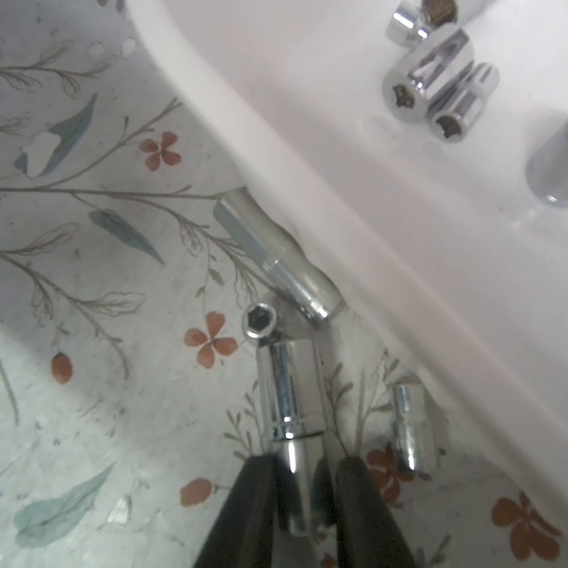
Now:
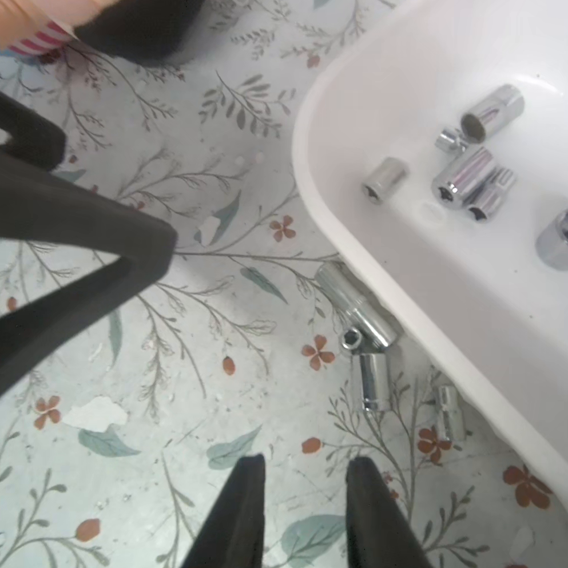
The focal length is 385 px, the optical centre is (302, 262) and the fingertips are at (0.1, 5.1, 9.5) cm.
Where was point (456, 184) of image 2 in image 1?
[420, 79]
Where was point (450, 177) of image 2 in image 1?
[410, 70]
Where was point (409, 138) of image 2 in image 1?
[346, 28]
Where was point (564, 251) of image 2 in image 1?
[567, 179]
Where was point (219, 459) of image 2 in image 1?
[35, 529]
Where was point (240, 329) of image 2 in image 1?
[84, 307]
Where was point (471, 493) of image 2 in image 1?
[446, 546]
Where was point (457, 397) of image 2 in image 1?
[424, 398]
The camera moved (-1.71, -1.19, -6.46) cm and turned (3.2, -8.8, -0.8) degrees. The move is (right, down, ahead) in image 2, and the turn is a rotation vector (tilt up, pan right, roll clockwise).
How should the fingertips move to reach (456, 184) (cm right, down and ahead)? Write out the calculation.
In image 1: (420, 79)
Lens distortion: small
Without the rotation = (420, 79) rotated by (-3.2, 8.8, 0.8) degrees = (487, 97)
Parallax in y = 97 - 184 = -87 px
Pixels from centre = 97 - 262 = -165 px
Depth = (focal length * move down - pixels from centre * move ahead) / parallax = (385 * (-1.19) - (-165) * (-6.46)) / (-87) = (-458.15 - 1065.9) / (-87) = -1524.05 / (-87) = 17.5 cm
Right of the camera: about 7.1 cm
Down from the camera: about -3.3 cm
Offset = (right, down, depth) - fingertips = (7.1, -3.3, 17.5) - (0.1, 5.1, 9.5) = (7.0, -8.4, 8.0) cm
Between the fingers? no
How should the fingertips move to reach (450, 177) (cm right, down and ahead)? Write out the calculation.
In image 1: (410, 70)
Lens distortion: small
Without the rotation = (410, 70) rotated by (-3.2, 8.8, 0.8) degrees = (476, 88)
Parallax in y = 88 - 177 = -89 px
Pixels from centre = 88 - 262 = -174 px
Depth = (focal length * move down - pixels from centre * move ahead) / parallax = (385 * (-1.19) - (-174) * (-6.46)) / (-89) = (-458.15 - 1124.04) / (-89) = -1582.19 / (-89) = 17.8 cm
Right of the camera: about 6.9 cm
Down from the camera: about -3.7 cm
Offset = (right, down, depth) - fingertips = (6.9, -3.7, 17.8) - (0.1, 5.1, 9.5) = (6.8, -8.8, 8.3) cm
Between the fingers? no
